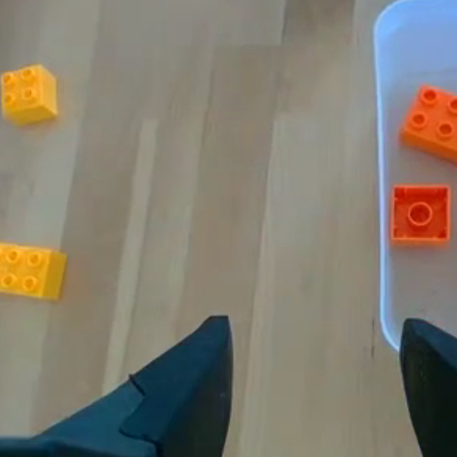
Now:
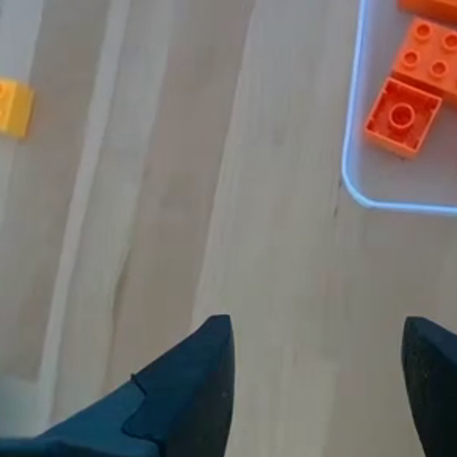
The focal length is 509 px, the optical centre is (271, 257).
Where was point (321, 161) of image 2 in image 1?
[351, 302]
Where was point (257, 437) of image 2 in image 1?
out of view
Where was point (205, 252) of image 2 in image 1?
[244, 403]
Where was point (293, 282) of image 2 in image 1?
[337, 428]
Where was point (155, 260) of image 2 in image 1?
hidden
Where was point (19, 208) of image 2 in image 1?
[56, 371]
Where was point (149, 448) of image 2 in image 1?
on the gripper
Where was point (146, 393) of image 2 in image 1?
on the gripper
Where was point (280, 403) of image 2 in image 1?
out of view
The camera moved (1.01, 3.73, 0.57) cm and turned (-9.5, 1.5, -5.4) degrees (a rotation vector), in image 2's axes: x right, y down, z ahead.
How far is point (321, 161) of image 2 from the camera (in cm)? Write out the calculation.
In image 1: (351, 302)
Lens distortion: small
Corrected for the turn = (351, 302) rotated by (9.5, -1.5, 5.4) degrees = (337, 224)
Parallax in y = 224 - 161 = 63 px
Pixels from centre = 224 - 257 = -33 px
Depth = (focal length * move down - pixels from centre * move ahead) / parallax = (509 * 3.73 - (-33) * 0.57) / 63 = (1898.57 - (-18.81)) / 63 = 1917.38 / 63 = 30.4 cm
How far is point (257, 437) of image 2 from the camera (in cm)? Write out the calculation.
In image 1: out of view, so can't triangulate
Depth: about 30.3 cm
